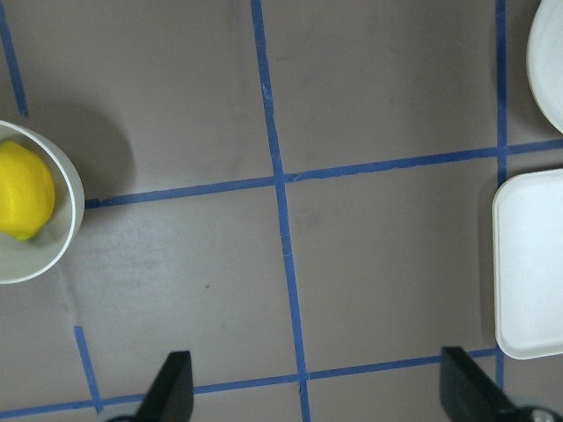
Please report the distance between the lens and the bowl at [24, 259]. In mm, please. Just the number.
403
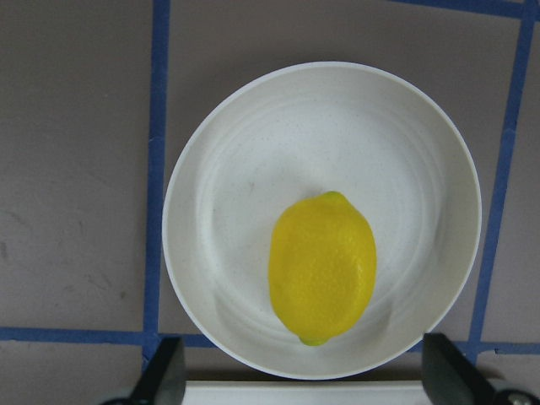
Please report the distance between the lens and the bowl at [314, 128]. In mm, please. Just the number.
250
